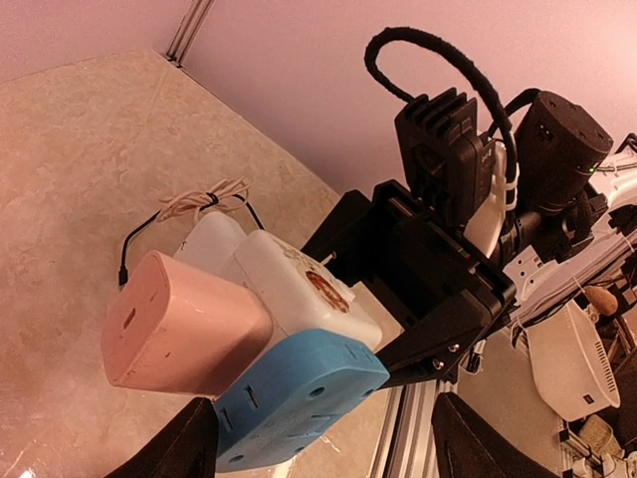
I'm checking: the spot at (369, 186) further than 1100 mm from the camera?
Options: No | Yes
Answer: No
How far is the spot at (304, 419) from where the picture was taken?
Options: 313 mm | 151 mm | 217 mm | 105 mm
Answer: 105 mm
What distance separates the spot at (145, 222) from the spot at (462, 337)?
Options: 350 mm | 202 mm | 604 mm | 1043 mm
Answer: 350 mm
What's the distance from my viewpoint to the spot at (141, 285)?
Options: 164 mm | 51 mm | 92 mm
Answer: 92 mm
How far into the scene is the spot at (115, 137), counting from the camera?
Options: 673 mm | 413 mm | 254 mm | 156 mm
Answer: 413 mm
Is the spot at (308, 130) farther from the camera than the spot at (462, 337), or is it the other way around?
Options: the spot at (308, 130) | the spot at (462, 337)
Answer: the spot at (308, 130)
